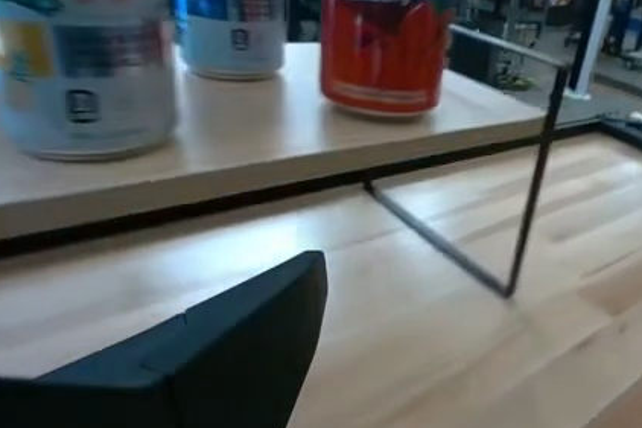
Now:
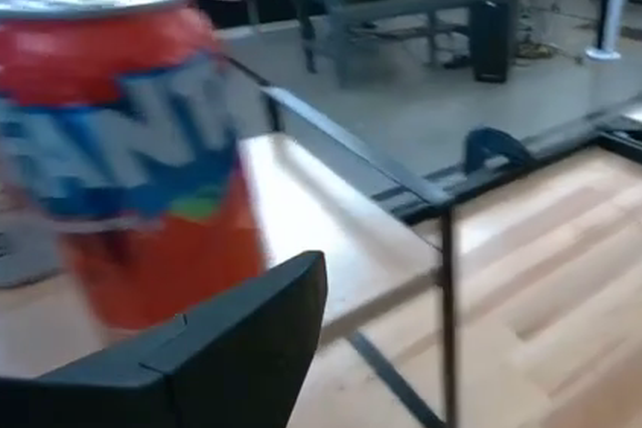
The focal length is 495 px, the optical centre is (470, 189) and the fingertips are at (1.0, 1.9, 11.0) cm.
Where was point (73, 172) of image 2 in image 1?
out of view
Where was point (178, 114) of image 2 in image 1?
out of view
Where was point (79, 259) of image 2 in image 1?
[358, 25]
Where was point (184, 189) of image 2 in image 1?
out of view
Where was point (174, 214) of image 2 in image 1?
[427, 3]
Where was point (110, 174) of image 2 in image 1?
out of view
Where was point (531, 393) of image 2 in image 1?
[565, 274]
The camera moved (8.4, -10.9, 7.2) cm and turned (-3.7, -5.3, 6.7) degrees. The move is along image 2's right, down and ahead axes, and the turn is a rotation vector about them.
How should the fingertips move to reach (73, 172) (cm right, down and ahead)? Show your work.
Same point in image 1: out of view, so can't triangulate
Depth by eye ≈ 13.9 cm
Right of the camera ≈ -11.3 cm
Down from the camera ≈ -0.5 cm
Offset = (right, down, depth) − fingertips = (-11.3, -0.5, 13.9) − (1.0, 1.9, 11.0) = (-12.3, -2.4, 2.9) cm
Would the fingertips close on that exact spot? no
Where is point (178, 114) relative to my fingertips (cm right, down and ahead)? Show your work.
Same point in image 1: out of view, so can't triangulate
Depth by eye ≈ 14.6 cm
Right of the camera = (x − centre x) × depth ÷ focal length = (178 − 470) × 14.6 ÷ 495 = -8.6 cm
Down from the camera = (y − centre y) × depth ÷ focal length = (114 − 189) × 14.6 ÷ 495 = -2.2 cm
Offset = (right, down, depth) − fingertips = (-8.6, -2.2, 14.6) − (1.0, 1.9, 11.0) = (-9.6, -4.1, 3.6) cm
Would the fingertips close on that exact spot? no
